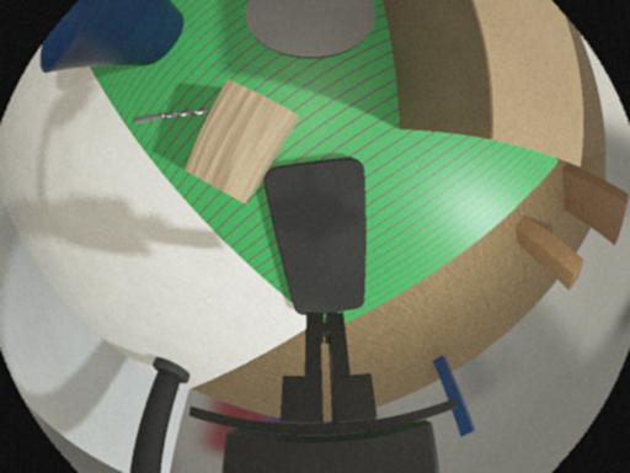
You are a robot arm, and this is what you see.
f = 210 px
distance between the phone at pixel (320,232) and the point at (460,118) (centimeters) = 12.5
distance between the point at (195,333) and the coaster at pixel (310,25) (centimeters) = 36.6
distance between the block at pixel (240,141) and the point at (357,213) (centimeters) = 9.9
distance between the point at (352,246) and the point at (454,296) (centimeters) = 202.4
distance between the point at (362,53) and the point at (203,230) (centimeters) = 19.4
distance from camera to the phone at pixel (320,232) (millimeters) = 163
